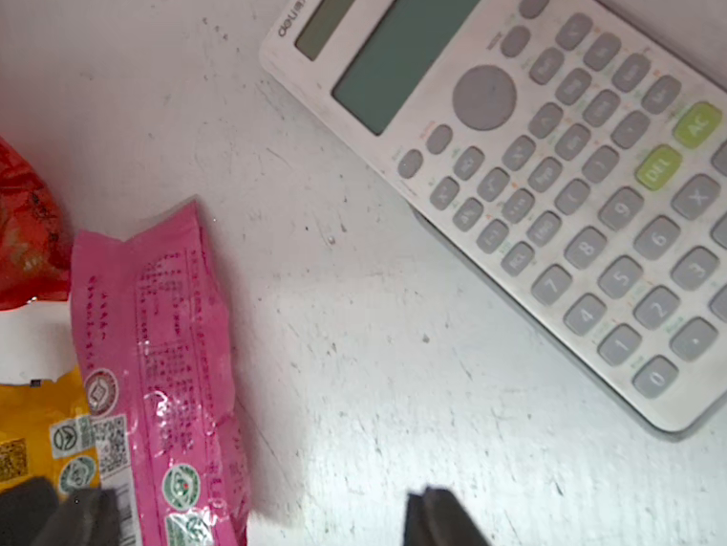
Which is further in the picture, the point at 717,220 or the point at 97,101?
the point at 97,101

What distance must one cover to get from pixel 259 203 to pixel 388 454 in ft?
0.32

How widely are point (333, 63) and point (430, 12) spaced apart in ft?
0.12

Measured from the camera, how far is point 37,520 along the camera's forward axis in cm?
18.4

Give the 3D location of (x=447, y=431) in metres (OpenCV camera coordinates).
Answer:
(0.026, 0.048, 0.237)

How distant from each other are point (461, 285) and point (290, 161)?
0.07 metres

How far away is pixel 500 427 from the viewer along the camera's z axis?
0.23 metres

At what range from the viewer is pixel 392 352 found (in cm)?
23.9

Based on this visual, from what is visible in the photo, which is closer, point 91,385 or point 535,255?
point 535,255

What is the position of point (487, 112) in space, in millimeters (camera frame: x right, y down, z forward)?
(37, -47, 200)

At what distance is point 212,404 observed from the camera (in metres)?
0.23

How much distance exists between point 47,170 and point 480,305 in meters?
0.20

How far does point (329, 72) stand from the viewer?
0.21m

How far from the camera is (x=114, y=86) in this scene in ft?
0.85

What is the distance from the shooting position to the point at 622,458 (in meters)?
0.22

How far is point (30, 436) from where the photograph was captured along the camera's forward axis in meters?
0.25

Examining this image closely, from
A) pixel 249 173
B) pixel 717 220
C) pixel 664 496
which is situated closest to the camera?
pixel 717 220

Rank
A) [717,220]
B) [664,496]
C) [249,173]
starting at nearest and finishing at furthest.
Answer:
1. [717,220]
2. [664,496]
3. [249,173]

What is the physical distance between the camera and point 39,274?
265 mm

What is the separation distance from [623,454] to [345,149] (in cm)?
12.6

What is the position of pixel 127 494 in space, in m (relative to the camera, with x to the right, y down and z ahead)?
(-0.089, 0.075, 0.243)

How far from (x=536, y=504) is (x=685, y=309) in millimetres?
78

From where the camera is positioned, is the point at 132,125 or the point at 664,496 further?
the point at 132,125
